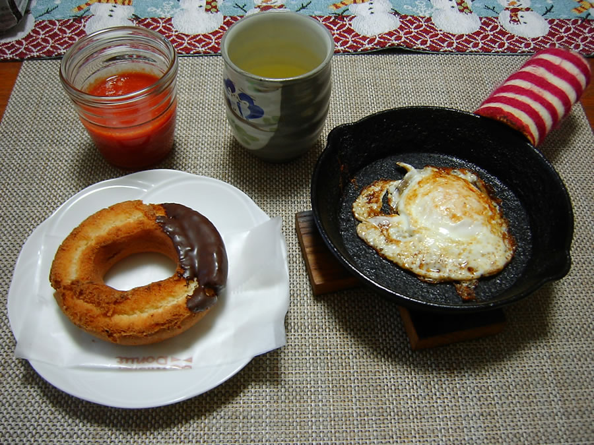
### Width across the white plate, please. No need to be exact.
~14 cm

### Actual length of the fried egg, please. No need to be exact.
~9 cm

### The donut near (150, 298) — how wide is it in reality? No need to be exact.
~9 cm

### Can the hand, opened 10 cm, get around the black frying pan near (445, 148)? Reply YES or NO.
NO

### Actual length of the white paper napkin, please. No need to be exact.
~14 cm

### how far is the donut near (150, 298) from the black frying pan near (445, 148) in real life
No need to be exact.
~20 cm

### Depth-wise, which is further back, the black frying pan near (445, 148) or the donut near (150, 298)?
the black frying pan

